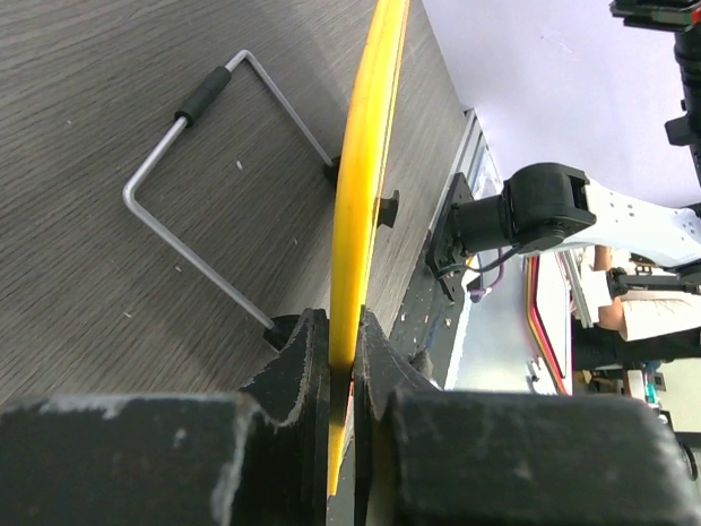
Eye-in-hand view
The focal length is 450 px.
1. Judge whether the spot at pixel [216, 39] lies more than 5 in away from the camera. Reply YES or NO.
YES
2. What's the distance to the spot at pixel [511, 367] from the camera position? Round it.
The depth is 67 cm.
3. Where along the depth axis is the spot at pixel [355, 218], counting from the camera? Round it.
8 cm, roughly.
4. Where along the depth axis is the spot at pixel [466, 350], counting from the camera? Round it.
Its depth is about 52 cm.
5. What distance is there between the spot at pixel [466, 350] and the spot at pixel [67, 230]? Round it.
44 cm
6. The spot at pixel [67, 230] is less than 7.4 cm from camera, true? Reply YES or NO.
NO
